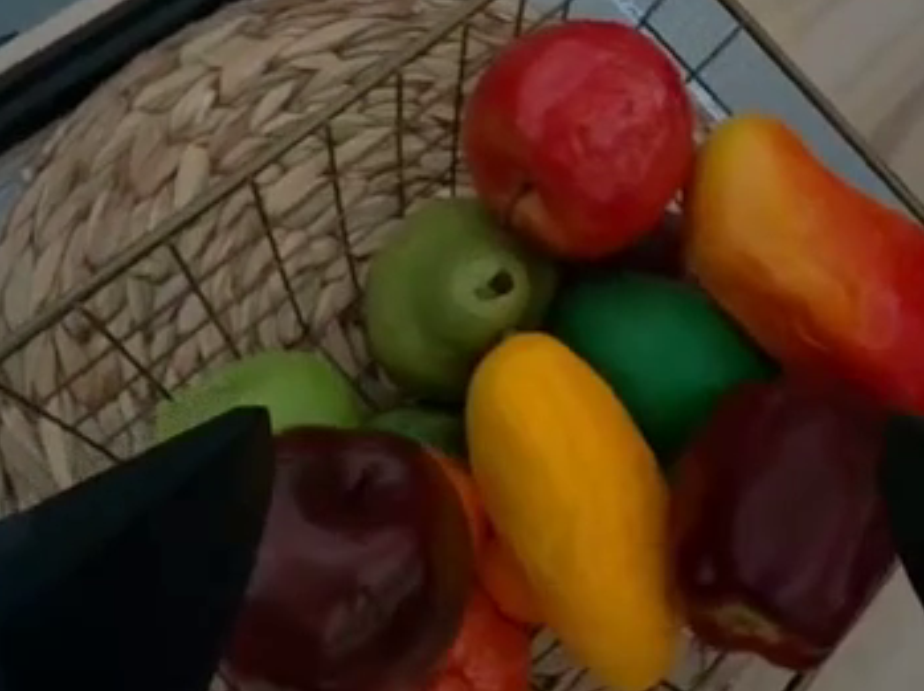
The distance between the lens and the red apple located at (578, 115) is 27.3 cm.
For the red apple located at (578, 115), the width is 7.4 cm.
